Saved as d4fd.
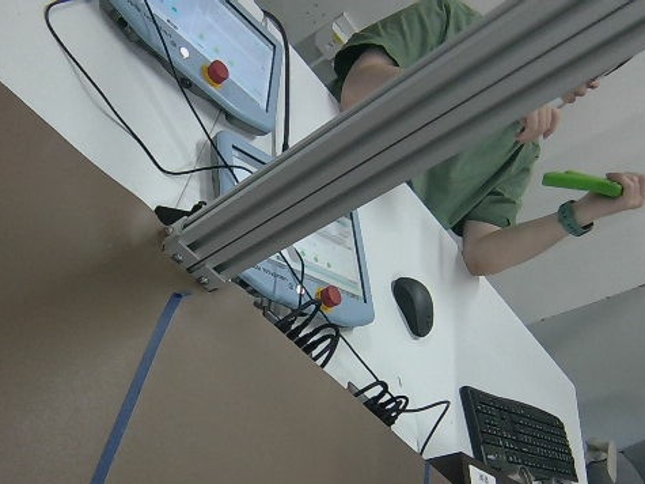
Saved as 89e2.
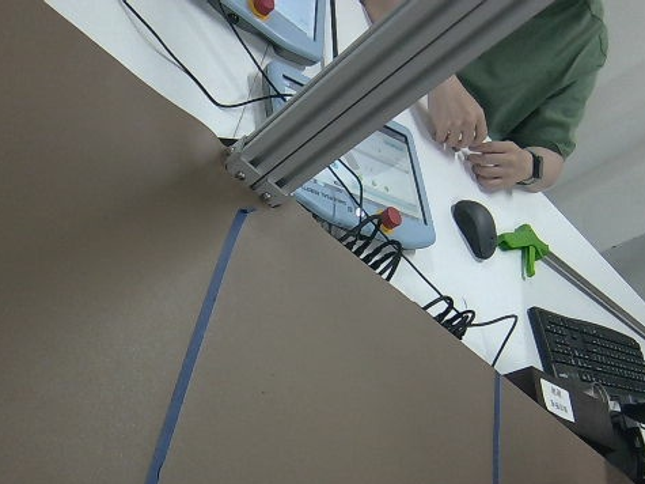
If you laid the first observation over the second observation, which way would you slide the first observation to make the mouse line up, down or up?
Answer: Up
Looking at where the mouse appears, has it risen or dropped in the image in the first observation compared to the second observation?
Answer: Dropped
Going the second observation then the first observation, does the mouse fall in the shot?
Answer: Yes
